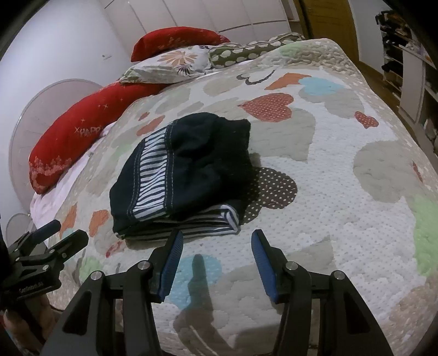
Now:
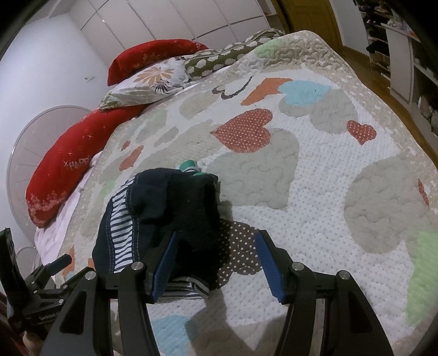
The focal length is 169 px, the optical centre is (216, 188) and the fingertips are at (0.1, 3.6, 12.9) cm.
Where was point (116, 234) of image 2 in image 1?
[146, 167]
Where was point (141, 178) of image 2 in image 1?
[180, 121]
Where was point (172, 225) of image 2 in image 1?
[211, 156]
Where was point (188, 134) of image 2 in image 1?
[214, 106]
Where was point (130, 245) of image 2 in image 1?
[163, 175]
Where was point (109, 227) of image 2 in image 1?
[138, 162]
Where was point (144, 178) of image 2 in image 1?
[184, 121]
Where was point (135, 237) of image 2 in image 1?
[170, 168]
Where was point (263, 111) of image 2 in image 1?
[285, 95]
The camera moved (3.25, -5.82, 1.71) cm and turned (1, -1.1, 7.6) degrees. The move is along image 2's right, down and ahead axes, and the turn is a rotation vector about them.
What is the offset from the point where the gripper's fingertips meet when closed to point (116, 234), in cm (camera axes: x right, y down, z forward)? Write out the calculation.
Same point in image 1: (146, 167)
Lens distortion: too large to triangulate
Depth ≈ 15.3 cm
Right of the camera ≈ -10.7 cm
Down from the camera ≈ 4.9 cm
Offset = (right, down, depth) - fingertips = (-10.7, 4.9, 15.3) - (0.1, 3.6, 12.9) = (-10.8, 1.3, 2.4) cm
Would closing now pinch that exact spot? no
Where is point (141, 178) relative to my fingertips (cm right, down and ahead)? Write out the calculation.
Same point in image 1: (180, 121)
Lens distortion: too large to triangulate
Depth ≈ 16.0 cm
Right of the camera ≈ -7.7 cm
Down from the camera ≈ -1.0 cm
Offset = (right, down, depth) - fingertips = (-7.7, -1.0, 16.0) - (0.1, 3.6, 12.9) = (-7.8, -4.6, 3.1) cm
Would closing now pinch that exact spot? no
